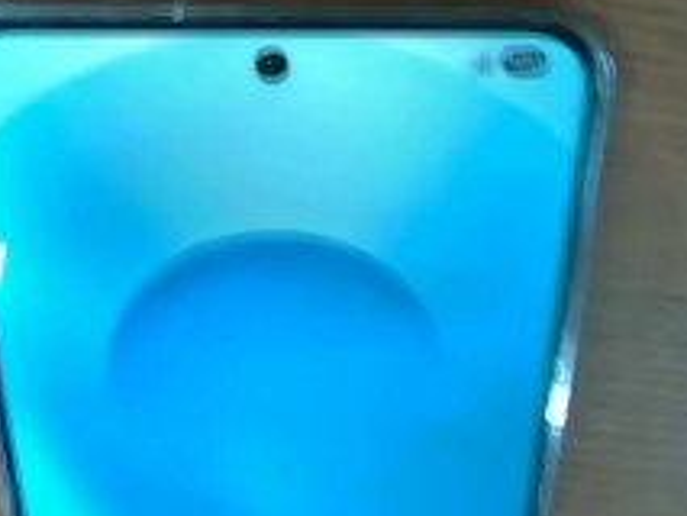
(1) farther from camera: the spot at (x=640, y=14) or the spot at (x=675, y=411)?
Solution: The spot at (x=675, y=411).
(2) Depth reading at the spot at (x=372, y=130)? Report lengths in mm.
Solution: Roughly 116 mm.
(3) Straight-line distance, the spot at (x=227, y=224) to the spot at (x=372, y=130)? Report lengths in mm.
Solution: Roughly 20 mm.
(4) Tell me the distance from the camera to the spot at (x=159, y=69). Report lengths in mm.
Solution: Roughly 112 mm.
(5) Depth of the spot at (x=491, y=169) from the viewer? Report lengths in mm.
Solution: Roughly 120 mm.
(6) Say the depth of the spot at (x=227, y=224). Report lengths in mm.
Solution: Roughly 121 mm.
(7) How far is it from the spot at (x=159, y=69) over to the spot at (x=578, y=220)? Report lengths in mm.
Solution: Roughly 54 mm.
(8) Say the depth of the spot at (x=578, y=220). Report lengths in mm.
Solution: Roughly 129 mm.
